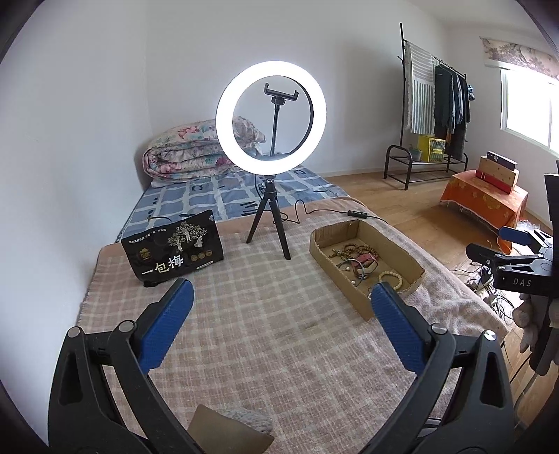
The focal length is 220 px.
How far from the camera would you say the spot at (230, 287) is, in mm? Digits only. 466
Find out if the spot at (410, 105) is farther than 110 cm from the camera yes
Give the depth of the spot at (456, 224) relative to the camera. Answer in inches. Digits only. 48.8
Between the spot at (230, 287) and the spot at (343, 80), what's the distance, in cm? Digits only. 202.1
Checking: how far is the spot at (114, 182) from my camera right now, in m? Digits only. 0.726
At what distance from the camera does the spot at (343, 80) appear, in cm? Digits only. 165.7
